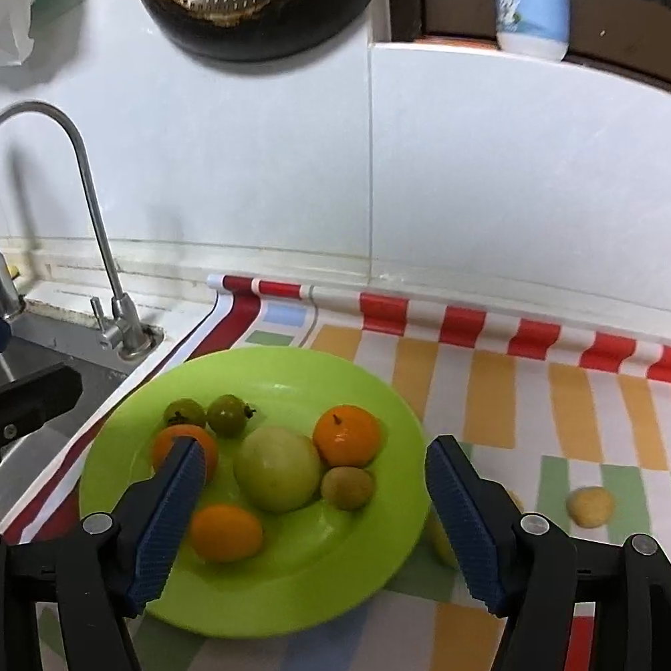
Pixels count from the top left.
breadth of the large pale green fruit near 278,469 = 5 centimeters
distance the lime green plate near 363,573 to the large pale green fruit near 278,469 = 7 centimeters
